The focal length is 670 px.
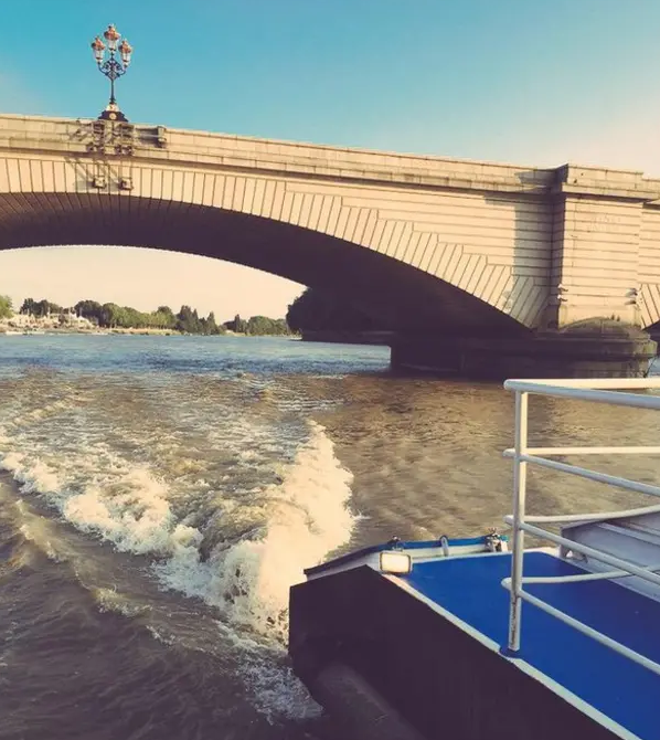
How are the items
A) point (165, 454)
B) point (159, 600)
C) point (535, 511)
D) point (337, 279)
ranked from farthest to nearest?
point (337, 279)
point (165, 454)
point (535, 511)
point (159, 600)

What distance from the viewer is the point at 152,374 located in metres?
27.9

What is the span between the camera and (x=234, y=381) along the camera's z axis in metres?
25.2

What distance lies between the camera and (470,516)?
7.35 m

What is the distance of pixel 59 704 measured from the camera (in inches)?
137

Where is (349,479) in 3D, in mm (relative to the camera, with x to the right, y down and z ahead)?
(259, 1465, 8929)

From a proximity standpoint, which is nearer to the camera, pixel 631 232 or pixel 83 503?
pixel 83 503

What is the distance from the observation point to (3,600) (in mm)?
4705

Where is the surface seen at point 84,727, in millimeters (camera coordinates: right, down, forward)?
(-1207, 1755, 3304)

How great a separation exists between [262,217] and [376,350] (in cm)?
4425

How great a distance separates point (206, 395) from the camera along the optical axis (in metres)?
19.3

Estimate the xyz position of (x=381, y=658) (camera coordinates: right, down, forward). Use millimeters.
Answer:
(248, 1395, 3237)

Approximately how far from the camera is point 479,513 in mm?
7487

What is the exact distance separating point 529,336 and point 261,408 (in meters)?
14.7

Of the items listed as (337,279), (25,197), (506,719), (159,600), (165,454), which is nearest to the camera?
(506,719)

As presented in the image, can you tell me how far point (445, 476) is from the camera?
30.6 ft

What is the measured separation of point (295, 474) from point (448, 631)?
5.87m

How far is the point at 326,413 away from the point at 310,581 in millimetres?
12077

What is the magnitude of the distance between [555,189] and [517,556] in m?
25.8

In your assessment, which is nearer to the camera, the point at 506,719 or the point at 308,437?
the point at 506,719

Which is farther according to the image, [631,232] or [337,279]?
[337,279]

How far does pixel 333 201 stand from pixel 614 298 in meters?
11.8

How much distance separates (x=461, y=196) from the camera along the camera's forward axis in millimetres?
25724
